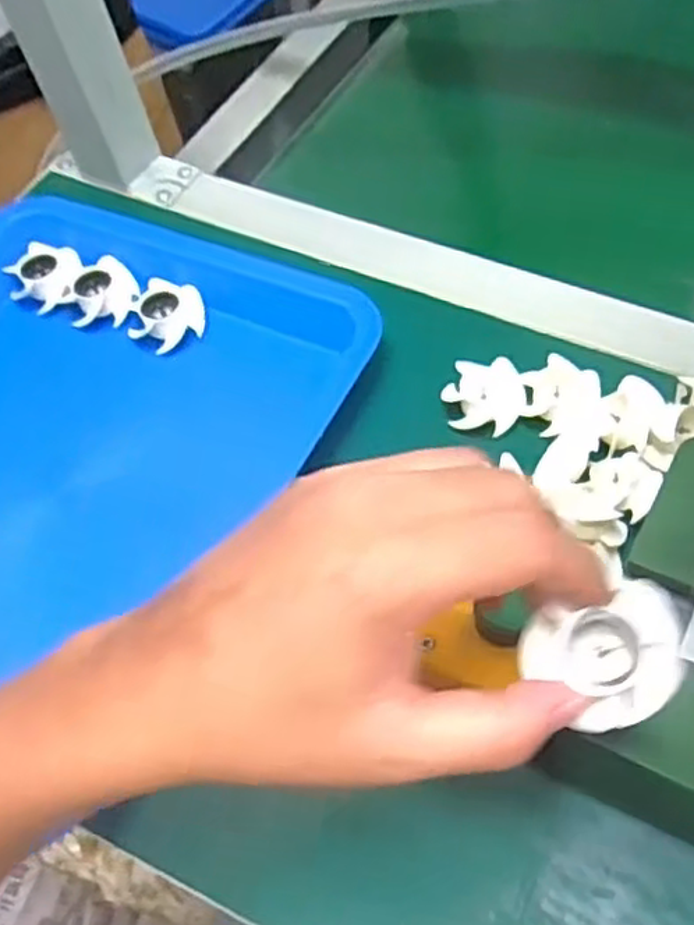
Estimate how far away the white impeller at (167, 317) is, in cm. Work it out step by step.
Endpoints: (129, 328), (205, 328)
Actual size ≈ 4.4 cm
Size in the image = 205 - 129 = 76 px
Focal length ≈ 860 px
Depth = focal length * actual size / size in the image = 860 * 4.4 / 76 = 49.8 cm
